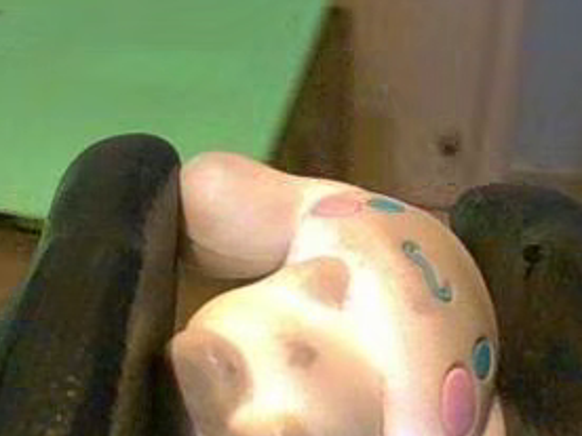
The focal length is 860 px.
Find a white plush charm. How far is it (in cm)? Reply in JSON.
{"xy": [325, 363], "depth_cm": 7.7}
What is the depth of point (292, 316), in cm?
8.0
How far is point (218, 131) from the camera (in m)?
0.49
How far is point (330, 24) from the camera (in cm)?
66.2
